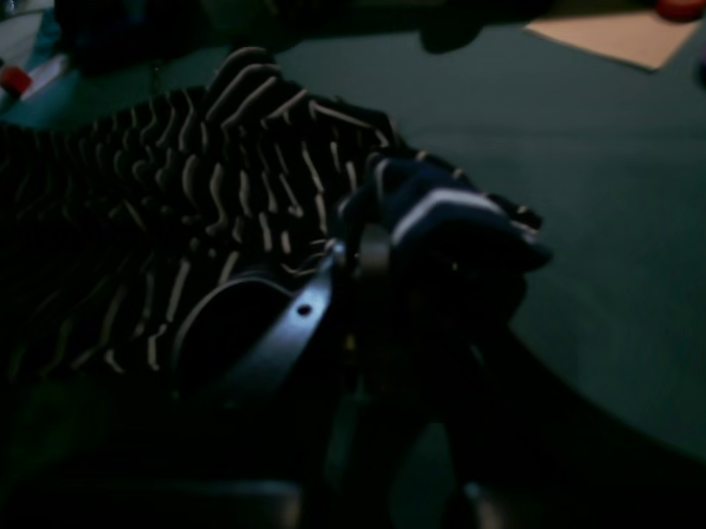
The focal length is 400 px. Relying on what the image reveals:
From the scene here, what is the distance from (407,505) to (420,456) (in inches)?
1.05

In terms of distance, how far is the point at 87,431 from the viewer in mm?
330

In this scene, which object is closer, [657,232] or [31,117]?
[657,232]

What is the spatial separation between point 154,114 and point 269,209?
225 mm

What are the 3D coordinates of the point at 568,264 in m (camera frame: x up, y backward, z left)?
(0.000, -0.283, -0.159)

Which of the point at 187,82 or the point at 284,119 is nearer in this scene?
the point at 284,119

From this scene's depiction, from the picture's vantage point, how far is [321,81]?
0.456 m

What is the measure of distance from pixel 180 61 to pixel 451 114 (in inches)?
15.11

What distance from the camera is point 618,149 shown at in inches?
12.42

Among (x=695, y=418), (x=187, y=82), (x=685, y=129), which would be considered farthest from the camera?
(x=187, y=82)

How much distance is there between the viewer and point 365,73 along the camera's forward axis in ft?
1.443

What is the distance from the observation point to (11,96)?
621mm

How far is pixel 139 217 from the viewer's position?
0.400m

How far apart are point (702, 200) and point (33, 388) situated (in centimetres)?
56.0

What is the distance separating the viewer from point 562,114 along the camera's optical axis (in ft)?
1.135

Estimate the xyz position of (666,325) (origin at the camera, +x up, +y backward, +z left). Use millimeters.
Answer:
(-40, -246, -207)

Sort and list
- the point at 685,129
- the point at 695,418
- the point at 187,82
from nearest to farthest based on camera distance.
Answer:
the point at 695,418
the point at 685,129
the point at 187,82

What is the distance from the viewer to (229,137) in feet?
1.322

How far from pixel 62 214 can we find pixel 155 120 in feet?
0.452

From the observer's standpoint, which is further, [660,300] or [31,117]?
[31,117]

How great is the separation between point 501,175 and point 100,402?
0.376 m

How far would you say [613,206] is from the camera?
294 mm

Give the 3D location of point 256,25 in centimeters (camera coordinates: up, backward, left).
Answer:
(31.5, -54.3, 12.5)
